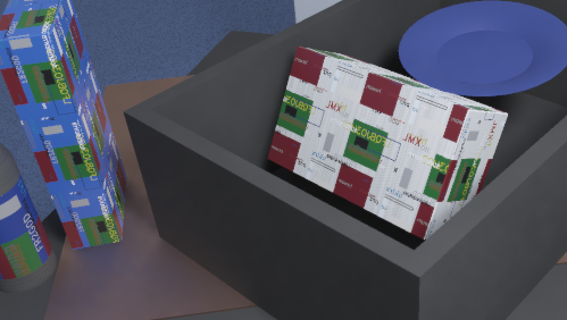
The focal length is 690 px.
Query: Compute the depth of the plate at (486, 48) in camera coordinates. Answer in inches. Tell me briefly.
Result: I'd estimate 22.8 inches.
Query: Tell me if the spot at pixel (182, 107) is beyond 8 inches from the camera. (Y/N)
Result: Y
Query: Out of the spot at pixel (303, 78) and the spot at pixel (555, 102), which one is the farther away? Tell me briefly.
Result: The spot at pixel (555, 102), by depth.
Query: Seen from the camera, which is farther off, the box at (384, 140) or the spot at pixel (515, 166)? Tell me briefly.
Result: That's the box at (384, 140).
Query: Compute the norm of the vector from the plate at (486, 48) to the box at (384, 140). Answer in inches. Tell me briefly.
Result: About 5.8 inches apart.
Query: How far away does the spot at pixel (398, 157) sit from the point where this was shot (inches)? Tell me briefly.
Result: I'd say 19.5 inches.
